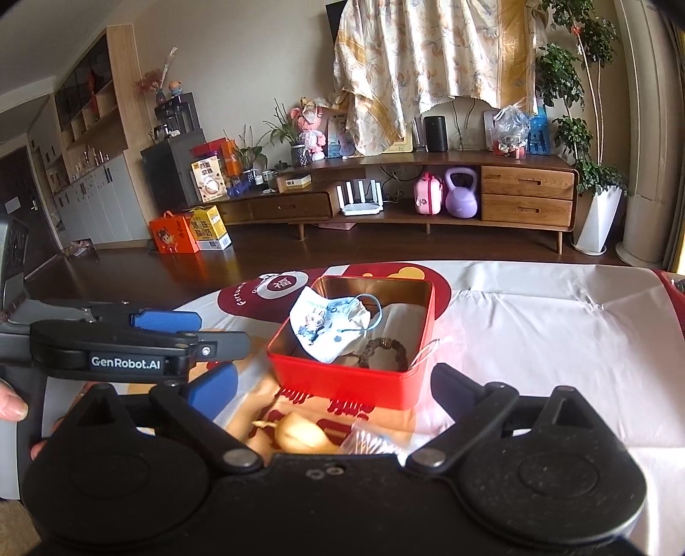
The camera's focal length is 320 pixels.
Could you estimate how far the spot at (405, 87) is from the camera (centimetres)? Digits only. 142.0
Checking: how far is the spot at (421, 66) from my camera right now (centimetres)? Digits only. 130.6
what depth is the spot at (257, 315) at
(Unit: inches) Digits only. 21.4
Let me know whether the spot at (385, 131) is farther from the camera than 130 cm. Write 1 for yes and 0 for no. 1
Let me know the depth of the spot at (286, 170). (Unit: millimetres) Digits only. 1788
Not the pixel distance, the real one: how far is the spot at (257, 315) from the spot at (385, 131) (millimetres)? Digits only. 1494
